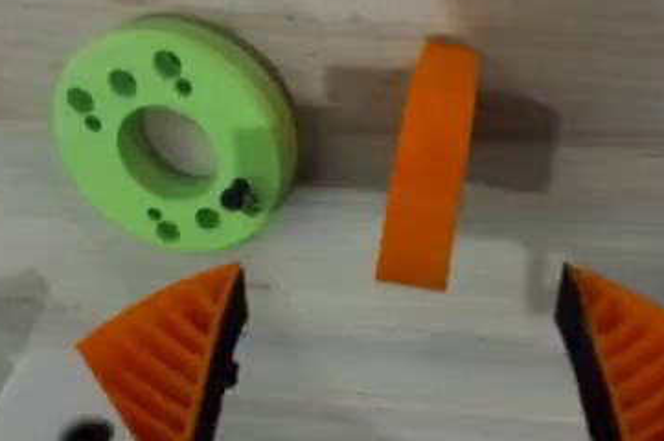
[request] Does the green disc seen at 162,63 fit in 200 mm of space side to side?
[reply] Yes
